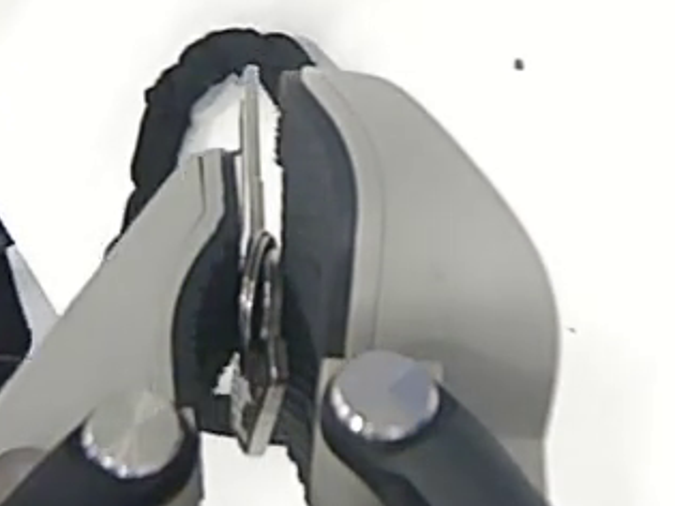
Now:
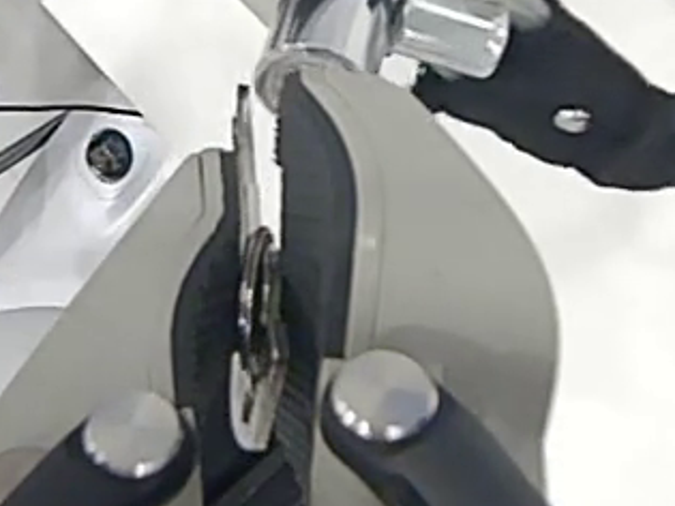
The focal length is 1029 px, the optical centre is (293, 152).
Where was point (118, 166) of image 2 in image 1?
hidden
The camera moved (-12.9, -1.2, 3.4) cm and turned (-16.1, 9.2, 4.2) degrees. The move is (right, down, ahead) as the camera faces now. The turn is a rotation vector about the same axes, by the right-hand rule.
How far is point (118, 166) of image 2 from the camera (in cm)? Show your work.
Match in image 1: hidden, so can't triangulate
Depth ~ 87.3 cm
